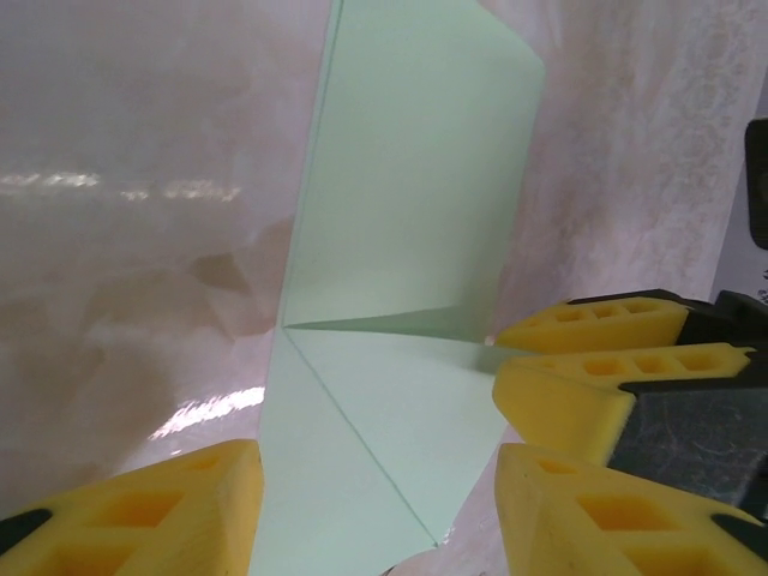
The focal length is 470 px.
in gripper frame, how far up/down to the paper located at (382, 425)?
down 1.3 inches
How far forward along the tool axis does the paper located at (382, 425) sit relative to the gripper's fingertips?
2.0 inches
